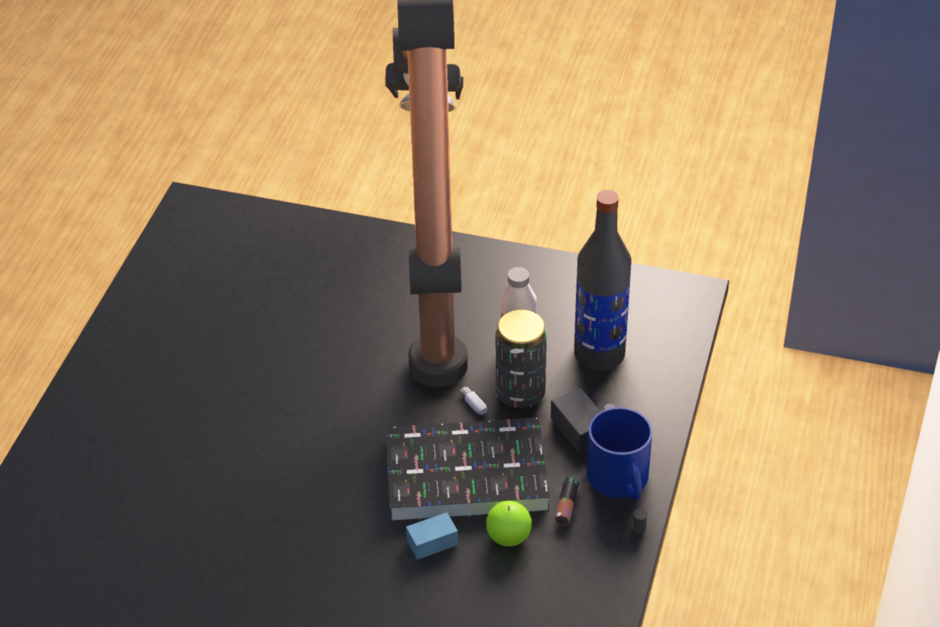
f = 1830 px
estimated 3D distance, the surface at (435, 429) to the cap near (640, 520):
0.32 m
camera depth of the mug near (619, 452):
2.55 m
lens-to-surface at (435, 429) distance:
2.56 m
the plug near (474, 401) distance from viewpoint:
2.61 m
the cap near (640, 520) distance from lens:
2.43 m
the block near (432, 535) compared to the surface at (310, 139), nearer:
The block near (432, 535)
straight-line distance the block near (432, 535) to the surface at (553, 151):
2.04 m
